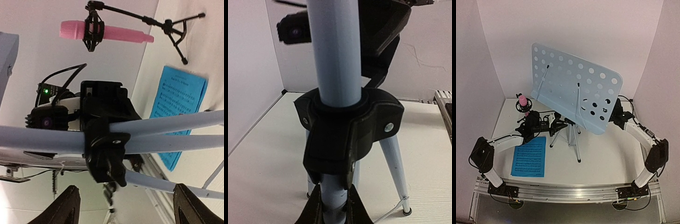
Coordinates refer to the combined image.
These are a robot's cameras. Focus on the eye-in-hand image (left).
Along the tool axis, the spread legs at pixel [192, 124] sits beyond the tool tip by 2.5 inches.
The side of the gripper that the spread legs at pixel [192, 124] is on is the right.
